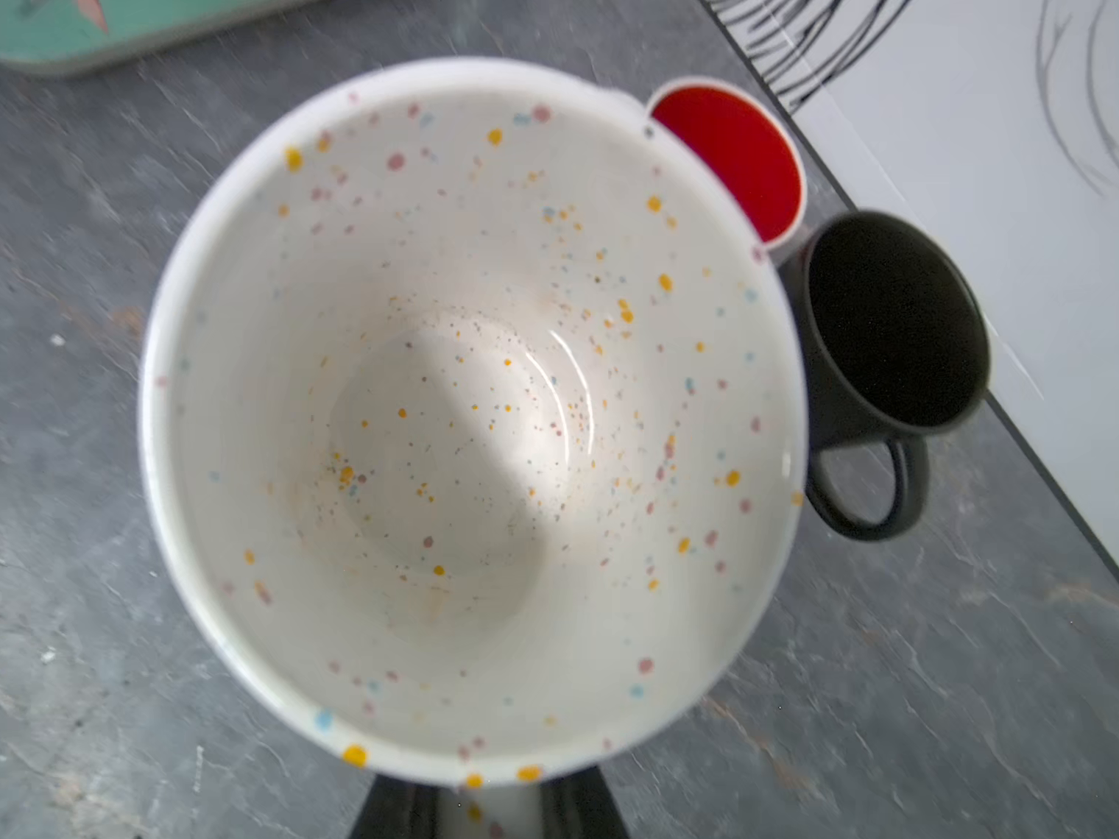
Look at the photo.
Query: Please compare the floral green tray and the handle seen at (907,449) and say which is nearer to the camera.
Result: the handle
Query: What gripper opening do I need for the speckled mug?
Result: 9 cm
